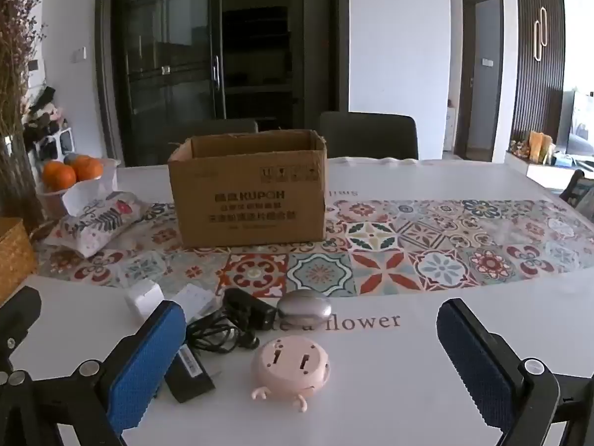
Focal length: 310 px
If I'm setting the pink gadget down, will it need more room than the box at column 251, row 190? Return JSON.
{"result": "no"}
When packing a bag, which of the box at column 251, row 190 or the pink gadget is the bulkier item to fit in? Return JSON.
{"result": "the box"}
